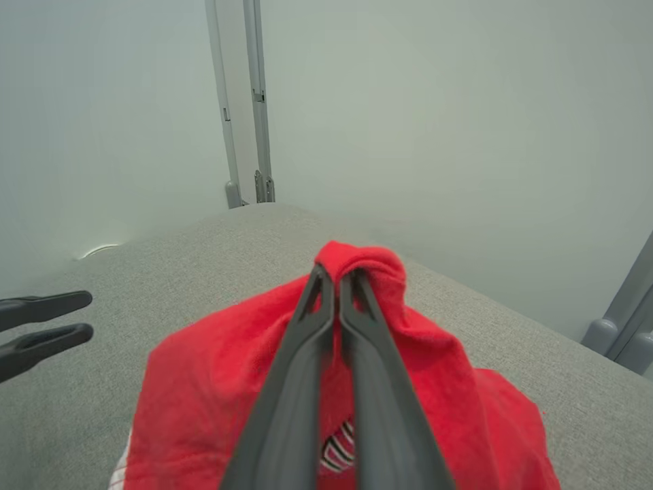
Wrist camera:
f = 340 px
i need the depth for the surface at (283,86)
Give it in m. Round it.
0.84
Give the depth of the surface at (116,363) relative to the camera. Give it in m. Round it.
0.29
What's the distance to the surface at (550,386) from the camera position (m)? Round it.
0.28
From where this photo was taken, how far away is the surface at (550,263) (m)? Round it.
0.57
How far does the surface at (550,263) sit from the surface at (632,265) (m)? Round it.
0.11
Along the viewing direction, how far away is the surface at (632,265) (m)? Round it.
0.49
